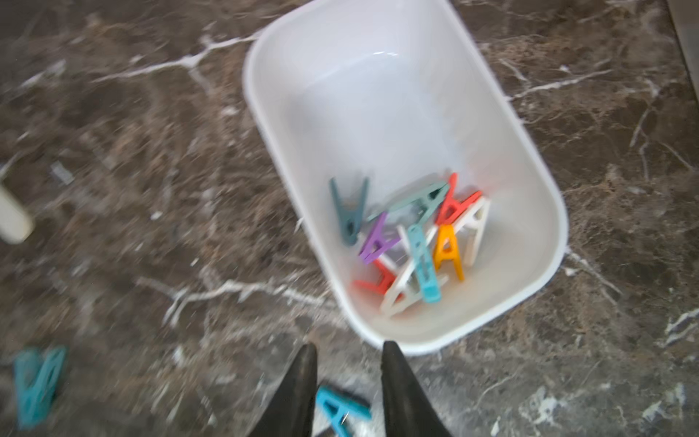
| depth to the blue clothespin near [341, 410] | 20 centimetres |
| depth to the white storage box near [377, 95] | 24 centimetres |
| depth to the surface at [328, 186] | 23 centimetres |
| depth to the surface at [501, 285] | 18 centimetres |
| depth to the surface at [564, 95] | 25 centimetres |
